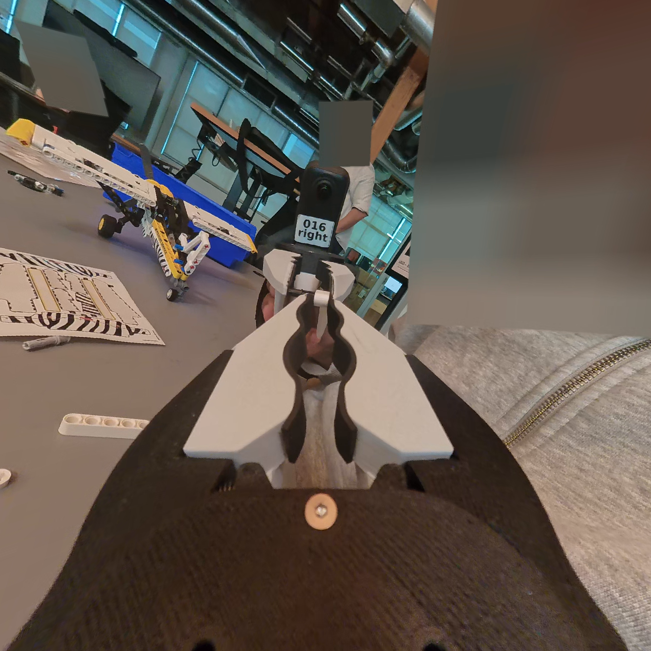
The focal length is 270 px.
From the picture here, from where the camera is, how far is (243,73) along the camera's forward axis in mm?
4979

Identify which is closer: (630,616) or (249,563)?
(249,563)

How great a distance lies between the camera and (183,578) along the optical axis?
0.04m

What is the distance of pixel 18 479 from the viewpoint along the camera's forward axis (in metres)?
0.11

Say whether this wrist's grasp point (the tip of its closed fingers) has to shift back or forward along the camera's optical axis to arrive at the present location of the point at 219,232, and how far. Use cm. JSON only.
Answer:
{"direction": "forward", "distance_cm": 26.8}

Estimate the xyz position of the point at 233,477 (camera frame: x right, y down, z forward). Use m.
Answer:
(-0.021, 0.034, 0.061)

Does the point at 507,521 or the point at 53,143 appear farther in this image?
the point at 53,143

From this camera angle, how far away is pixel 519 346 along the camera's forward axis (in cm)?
19.2

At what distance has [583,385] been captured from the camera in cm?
14.8

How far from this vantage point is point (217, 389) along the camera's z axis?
80 millimetres

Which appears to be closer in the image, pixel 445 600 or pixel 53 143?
pixel 445 600

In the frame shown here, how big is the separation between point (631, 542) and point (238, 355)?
17.7cm

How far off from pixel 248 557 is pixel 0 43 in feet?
15.06

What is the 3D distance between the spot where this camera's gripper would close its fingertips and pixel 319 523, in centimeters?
11.3

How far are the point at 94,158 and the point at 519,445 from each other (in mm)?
492

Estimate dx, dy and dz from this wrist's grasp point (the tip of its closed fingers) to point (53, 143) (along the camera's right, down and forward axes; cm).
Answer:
(-28.2, -17.4, 13.0)

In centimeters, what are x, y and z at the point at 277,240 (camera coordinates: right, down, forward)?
(-37.5, -65.9, 211.8)

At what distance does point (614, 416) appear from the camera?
0.14 m

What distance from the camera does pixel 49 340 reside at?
17.7 cm

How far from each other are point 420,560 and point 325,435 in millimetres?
195

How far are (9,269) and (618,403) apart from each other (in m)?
0.42

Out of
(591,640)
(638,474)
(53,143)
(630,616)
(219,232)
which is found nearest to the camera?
(591,640)

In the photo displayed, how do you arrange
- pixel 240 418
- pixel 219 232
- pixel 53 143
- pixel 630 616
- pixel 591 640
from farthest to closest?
pixel 219 232 > pixel 53 143 > pixel 630 616 > pixel 240 418 > pixel 591 640

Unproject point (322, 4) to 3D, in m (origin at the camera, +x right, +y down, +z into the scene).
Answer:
(-0.028, -3.515, 2.988)

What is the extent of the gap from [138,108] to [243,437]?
22.211 ft

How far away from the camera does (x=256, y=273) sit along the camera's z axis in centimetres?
73.6

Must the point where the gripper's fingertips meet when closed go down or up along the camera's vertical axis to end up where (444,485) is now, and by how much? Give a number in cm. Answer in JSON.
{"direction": "down", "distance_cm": 4.9}
